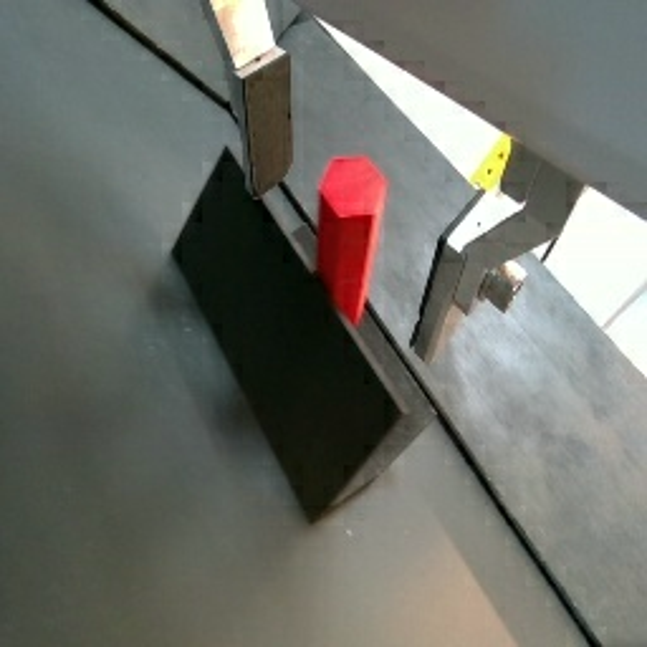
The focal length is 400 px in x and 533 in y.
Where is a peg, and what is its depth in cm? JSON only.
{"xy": [344, 236], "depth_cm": 13.1}
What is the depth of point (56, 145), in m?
0.177
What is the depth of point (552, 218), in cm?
8.6
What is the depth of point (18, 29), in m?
0.219
